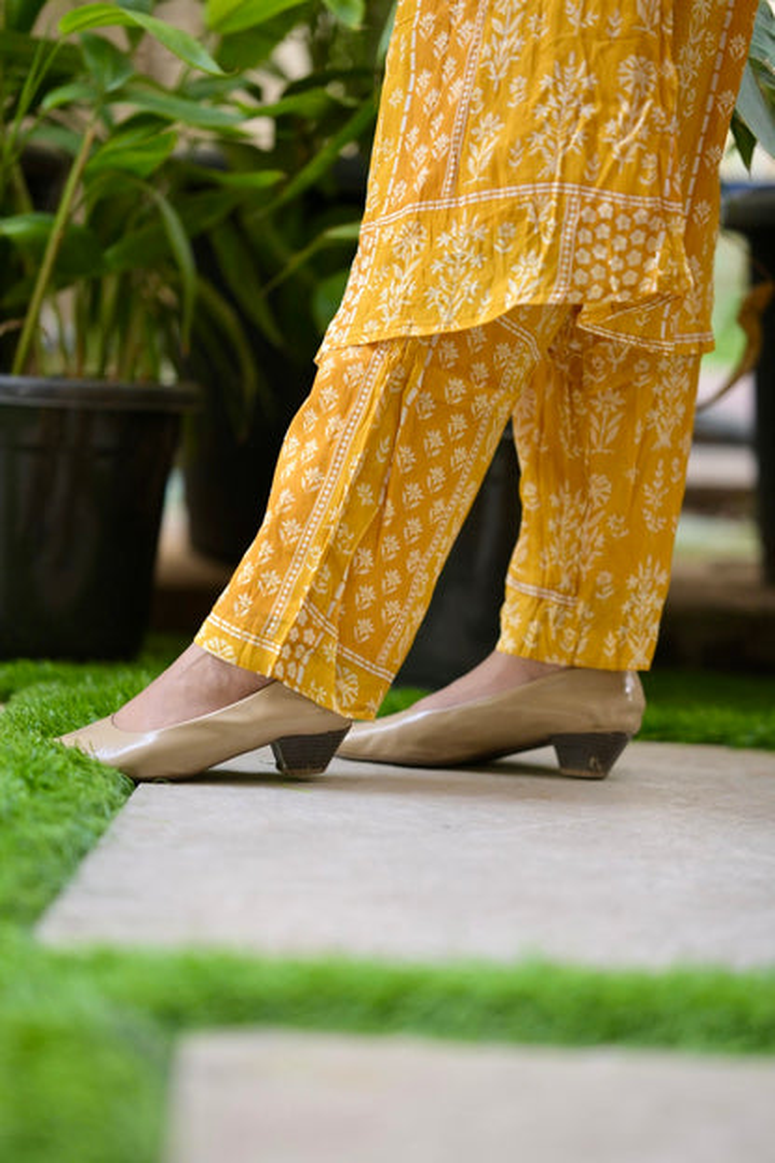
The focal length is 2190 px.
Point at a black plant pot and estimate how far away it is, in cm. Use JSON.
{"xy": [470, 582], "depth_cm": 216.8}
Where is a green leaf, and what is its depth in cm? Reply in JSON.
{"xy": [181, 261], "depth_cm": 210.7}
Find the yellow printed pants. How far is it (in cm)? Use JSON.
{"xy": [423, 492], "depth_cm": 159.0}
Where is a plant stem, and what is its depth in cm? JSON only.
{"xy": [53, 250], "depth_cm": 212.5}
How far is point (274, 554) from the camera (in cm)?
156.1
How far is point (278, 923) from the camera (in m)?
1.308
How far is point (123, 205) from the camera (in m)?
2.239
